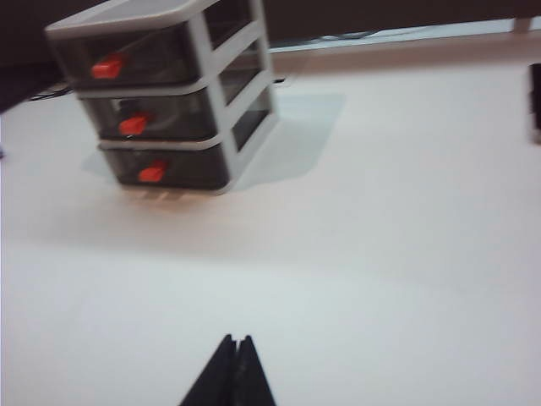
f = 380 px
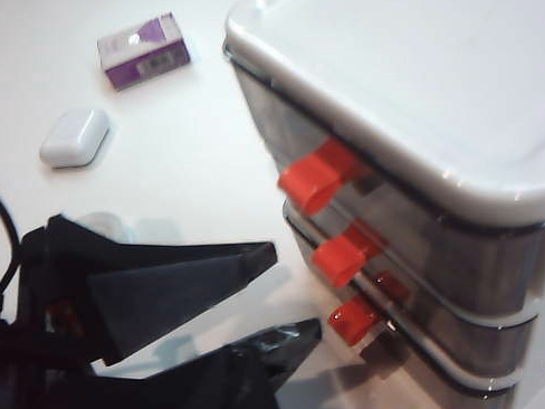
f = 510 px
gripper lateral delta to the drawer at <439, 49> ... right 5.1 cm
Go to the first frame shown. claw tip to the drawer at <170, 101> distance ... 25.5 cm
